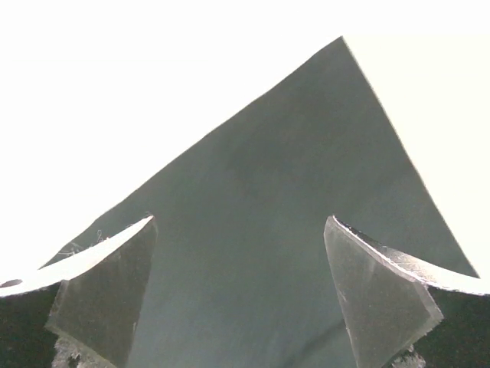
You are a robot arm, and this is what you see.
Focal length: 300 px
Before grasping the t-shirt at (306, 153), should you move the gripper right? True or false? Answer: true
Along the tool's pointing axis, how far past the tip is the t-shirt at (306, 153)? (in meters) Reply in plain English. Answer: Looks like 0.068m.
